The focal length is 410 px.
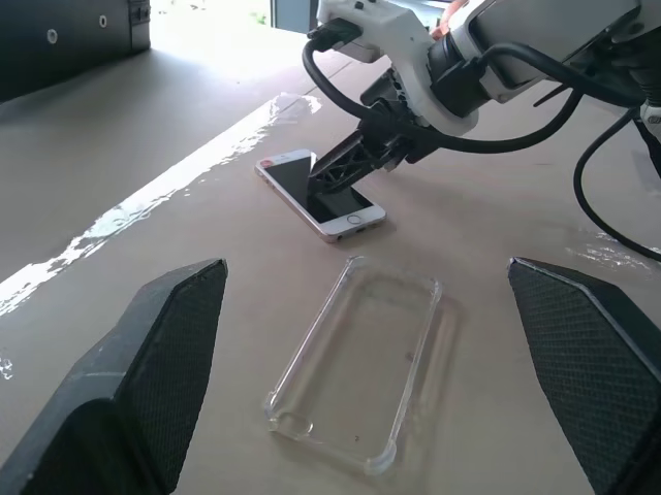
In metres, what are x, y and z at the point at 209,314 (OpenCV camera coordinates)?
(-0.026, 0.014, 0.088)

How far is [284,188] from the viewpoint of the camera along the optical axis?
0.32 m

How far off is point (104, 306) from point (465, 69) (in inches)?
9.29

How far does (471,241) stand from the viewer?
0.962ft

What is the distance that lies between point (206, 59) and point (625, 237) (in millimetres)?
527

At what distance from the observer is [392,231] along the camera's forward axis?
0.974ft

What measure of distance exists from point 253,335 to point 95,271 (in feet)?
0.36

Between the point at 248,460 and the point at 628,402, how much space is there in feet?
0.49

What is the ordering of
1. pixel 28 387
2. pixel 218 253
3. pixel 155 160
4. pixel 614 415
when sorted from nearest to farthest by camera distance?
pixel 614 415 < pixel 28 387 < pixel 218 253 < pixel 155 160

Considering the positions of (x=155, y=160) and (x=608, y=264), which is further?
(x=155, y=160)

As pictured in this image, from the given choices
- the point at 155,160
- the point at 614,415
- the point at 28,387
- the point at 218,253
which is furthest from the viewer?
the point at 155,160

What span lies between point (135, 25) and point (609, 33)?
0.50m

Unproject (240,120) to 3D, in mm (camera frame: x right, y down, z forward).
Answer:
(-92, -132, 414)

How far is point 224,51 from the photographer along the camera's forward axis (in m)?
0.58

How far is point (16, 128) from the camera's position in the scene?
1.228ft

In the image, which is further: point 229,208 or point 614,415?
point 229,208

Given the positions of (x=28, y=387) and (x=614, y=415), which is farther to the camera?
(x=28, y=387)

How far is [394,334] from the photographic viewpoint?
0.23m

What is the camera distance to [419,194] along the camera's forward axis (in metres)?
0.34

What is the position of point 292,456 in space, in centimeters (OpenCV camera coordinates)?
(-1.6, 8.9, 17.3)

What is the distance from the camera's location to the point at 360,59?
0.833ft

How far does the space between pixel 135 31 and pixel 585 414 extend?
0.59 meters

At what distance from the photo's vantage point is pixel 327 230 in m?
0.28
